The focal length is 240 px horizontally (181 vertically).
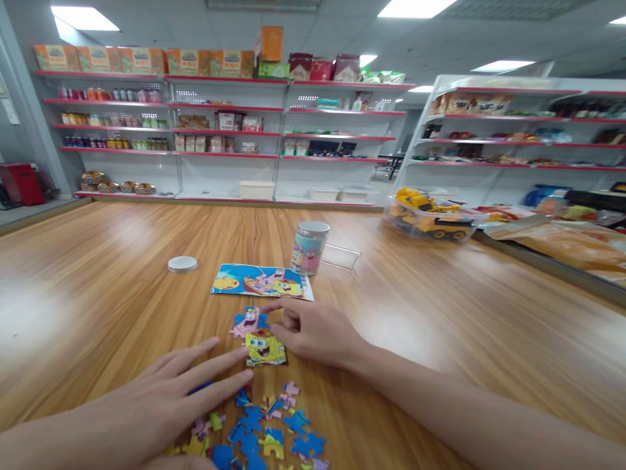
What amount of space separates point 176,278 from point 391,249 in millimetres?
496

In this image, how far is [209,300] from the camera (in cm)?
34.4

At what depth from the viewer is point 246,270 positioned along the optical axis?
0.438 metres

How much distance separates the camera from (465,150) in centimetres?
315.1

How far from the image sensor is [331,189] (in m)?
3.064

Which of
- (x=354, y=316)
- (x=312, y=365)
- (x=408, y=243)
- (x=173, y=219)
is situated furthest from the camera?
(x=408, y=243)

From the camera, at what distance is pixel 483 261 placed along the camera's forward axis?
0.640 metres

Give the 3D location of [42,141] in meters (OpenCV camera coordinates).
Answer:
(-2.735, -1.274, 1.775)

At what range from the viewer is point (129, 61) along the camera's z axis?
165.9cm

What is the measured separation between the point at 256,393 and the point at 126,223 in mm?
596

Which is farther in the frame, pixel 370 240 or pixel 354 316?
pixel 370 240

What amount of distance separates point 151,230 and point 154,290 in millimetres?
289

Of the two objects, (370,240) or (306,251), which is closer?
(306,251)

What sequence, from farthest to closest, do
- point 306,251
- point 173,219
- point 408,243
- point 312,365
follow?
point 408,243, point 173,219, point 306,251, point 312,365

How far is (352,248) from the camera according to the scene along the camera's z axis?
0.620 metres

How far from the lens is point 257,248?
1.744ft

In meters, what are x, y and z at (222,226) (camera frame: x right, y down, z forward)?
(-0.246, -0.031, 0.622)

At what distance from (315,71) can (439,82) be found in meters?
1.152

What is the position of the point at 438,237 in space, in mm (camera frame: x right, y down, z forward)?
(318, 6, 748)

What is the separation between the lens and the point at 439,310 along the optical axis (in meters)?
0.439

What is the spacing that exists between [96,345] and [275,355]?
0.213m

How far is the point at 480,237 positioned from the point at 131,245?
0.874 metres
